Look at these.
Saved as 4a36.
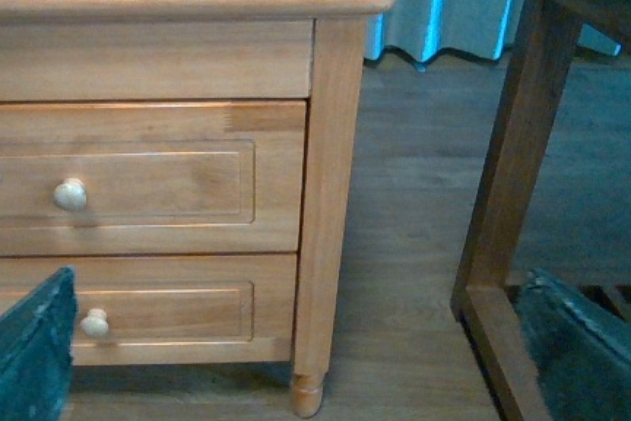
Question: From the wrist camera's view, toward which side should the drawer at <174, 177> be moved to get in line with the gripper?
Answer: Right.

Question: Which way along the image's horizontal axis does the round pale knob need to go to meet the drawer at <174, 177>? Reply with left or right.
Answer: Right.

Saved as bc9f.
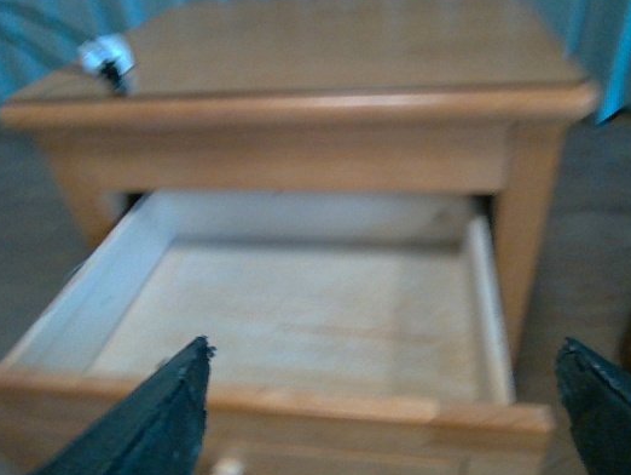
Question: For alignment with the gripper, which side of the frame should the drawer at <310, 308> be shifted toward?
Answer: Right.

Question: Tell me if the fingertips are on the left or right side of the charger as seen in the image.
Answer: Right.

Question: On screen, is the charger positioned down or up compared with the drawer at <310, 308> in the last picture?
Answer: Up.

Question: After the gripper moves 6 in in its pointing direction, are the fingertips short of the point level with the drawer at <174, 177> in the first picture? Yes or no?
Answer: Yes.

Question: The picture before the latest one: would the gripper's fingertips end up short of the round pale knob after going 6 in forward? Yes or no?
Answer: Yes.

